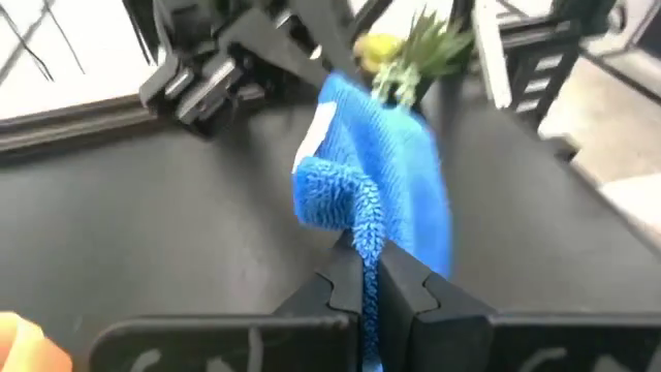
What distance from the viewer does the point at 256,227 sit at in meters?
0.323

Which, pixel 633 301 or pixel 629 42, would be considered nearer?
pixel 633 301

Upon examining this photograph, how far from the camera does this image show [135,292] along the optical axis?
284 millimetres

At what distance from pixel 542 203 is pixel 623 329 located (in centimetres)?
34.3

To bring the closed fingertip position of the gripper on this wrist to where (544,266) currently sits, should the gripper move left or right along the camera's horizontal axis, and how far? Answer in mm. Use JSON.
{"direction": "right", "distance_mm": 174}

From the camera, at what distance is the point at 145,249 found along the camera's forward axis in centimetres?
31.0

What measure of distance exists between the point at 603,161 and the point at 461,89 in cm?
135.3

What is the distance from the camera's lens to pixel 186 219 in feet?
1.087

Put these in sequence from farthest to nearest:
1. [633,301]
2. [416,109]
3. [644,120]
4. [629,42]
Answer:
[629,42], [644,120], [416,109], [633,301]

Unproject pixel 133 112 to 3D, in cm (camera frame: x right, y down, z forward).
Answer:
(-25.5, -9.9, 42.5)

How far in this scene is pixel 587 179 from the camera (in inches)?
13.63

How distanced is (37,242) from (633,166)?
1862 mm

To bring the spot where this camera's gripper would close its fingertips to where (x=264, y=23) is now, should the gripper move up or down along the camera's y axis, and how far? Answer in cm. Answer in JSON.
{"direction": "up", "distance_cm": 10.4}

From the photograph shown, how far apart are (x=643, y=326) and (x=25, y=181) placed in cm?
50.3

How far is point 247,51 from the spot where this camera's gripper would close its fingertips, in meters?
0.138

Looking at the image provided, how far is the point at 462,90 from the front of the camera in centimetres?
45.1

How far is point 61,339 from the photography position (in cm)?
26.1

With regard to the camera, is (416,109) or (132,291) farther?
(416,109)

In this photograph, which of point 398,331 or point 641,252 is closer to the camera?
point 398,331

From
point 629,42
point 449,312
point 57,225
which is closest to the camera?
point 449,312

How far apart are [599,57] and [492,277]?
2301 mm

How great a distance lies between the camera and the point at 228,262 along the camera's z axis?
300mm

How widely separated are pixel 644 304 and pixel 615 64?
221.9 cm

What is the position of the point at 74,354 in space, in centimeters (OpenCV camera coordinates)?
(-19.8, 12.7, 25.4)

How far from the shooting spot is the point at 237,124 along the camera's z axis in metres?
0.419

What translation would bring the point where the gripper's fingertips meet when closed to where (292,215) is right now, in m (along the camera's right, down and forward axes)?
(-0.049, 0.006, 0.220)

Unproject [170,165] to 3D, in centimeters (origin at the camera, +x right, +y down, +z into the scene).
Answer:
(-18.3, -2.7, 37.7)
